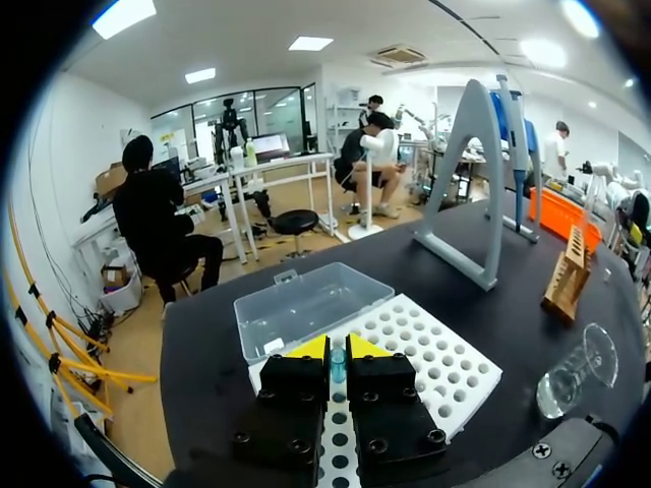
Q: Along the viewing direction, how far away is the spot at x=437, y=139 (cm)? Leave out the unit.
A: 234.1
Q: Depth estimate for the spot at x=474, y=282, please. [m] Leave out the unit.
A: 0.264
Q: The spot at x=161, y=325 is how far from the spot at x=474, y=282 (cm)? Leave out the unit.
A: 168.5
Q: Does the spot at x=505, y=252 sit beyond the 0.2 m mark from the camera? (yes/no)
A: Yes.
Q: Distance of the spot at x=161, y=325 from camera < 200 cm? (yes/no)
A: Yes.
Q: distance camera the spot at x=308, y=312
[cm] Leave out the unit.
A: 22.1
